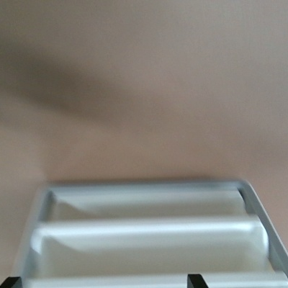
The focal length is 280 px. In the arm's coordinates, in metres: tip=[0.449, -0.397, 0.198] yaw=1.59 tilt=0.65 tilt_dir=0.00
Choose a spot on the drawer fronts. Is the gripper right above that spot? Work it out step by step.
Drawer fronts: at (150, 233)
Spot straight below the gripper: (115, 109)
Error right in the image ~ 0.039 m
Error up in the image ~ -0.112 m
Image right, in the arm's axes = (cos(yaw), sin(yaw)) = (cos(1.59), sin(1.59)) = (-0.019, 1.000)
Image up, in the arm's axes = (-sin(yaw), cos(yaw)) = (-1.000, -0.019)
Move = error right * image right + error up * image up = 0.039 * (-0.019, 1.000) + (-0.112) * (-1.000, -0.019) = (0.111, 0.041) m
Goal = tip + move = (0.449, -0.397) + (0.111, 0.041) = (0.560, -0.356) m
Length of the move = sqrt(0.111**2 + 0.041**2) = 0.118 m
Lined up (within 0.02 m)? 0.118 >= 0.02, so no
